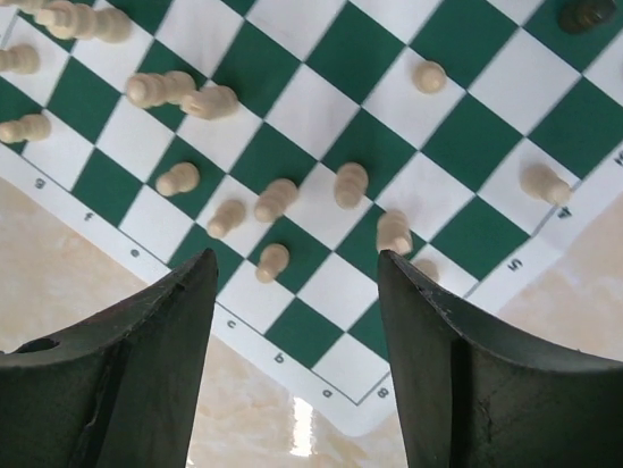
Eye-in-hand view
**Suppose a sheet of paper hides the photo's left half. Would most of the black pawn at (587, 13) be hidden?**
No.

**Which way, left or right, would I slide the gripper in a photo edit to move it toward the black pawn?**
Right.

